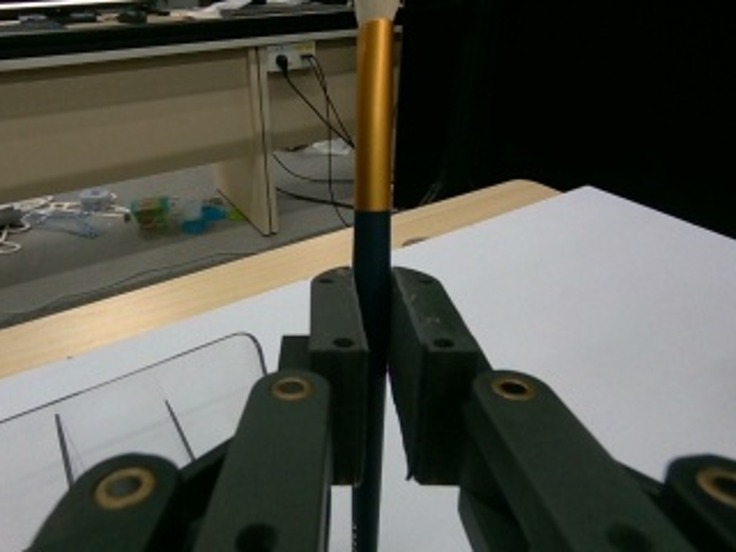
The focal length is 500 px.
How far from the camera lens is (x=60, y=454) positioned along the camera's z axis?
0.19 m

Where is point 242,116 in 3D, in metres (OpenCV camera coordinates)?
(-0.410, -0.521, 1.597)

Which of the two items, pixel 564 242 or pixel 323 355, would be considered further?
pixel 564 242

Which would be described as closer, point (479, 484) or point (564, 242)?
point (479, 484)

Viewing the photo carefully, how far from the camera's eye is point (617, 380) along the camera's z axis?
359 mm

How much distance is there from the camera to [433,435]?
0.264 feet

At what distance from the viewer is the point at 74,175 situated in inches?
56.15

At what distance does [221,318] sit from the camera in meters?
0.41

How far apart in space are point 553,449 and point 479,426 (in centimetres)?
1.1

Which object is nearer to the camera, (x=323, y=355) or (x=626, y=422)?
(x=323, y=355)

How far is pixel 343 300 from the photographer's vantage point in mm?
94

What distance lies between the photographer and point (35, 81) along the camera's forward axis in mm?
1232

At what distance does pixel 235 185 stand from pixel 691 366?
1.77 metres

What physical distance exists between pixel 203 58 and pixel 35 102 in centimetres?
47.1

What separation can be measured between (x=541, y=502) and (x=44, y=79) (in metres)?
1.57

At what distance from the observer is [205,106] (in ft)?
4.99

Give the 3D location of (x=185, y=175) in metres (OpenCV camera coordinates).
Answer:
(-0.847, -0.463, 2.248)
